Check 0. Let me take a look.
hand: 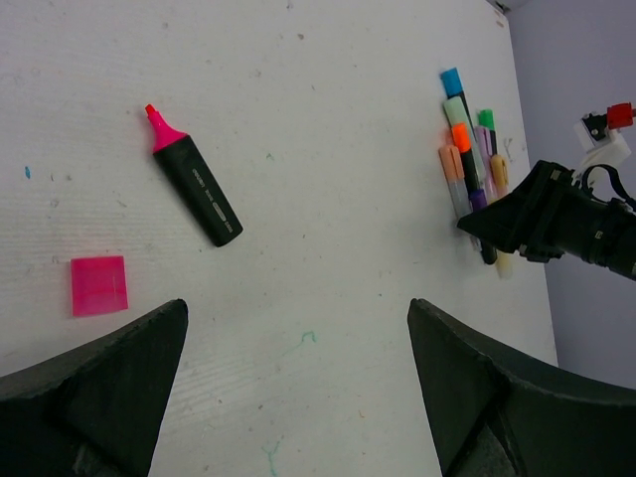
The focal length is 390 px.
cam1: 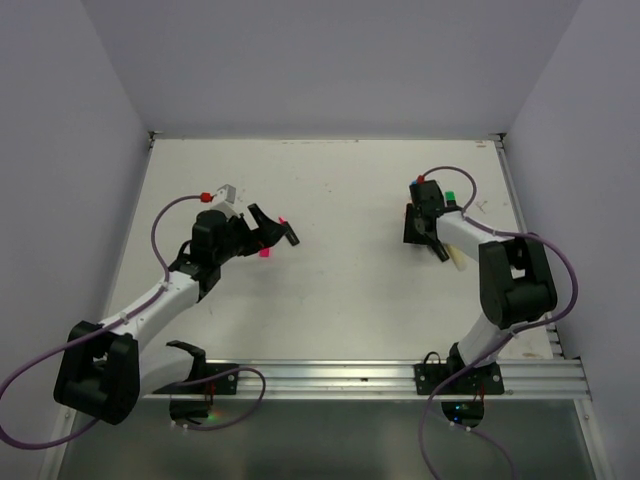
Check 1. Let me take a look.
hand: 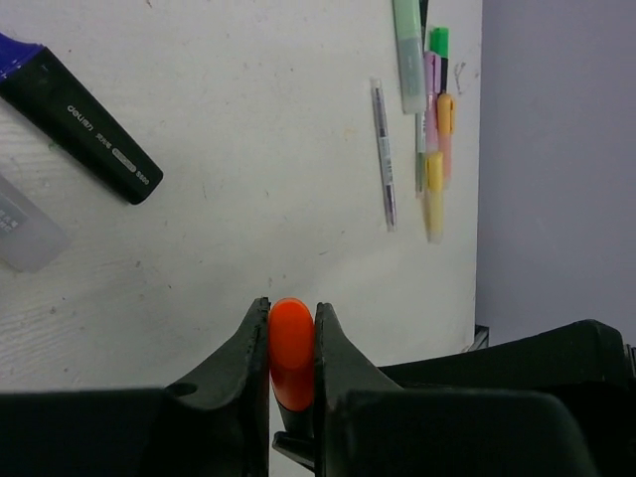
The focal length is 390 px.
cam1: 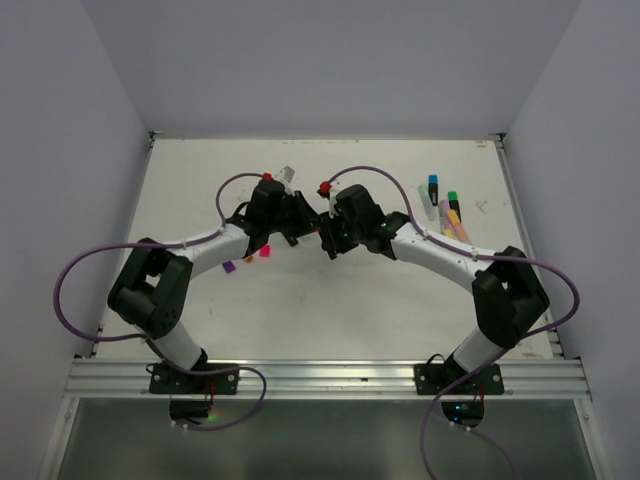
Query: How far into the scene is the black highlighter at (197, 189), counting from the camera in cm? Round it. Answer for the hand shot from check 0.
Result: 25
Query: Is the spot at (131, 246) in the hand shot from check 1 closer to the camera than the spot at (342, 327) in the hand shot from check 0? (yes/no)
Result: yes
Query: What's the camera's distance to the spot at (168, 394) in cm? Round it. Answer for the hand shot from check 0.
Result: 13
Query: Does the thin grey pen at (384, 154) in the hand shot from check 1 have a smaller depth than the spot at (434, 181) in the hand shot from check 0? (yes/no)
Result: yes
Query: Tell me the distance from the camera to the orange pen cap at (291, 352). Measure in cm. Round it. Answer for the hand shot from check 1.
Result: 12
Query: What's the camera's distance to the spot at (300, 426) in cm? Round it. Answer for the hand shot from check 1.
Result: 15
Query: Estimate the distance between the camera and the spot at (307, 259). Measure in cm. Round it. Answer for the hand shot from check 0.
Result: 32
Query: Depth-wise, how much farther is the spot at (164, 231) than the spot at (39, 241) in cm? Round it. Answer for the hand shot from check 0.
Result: 5
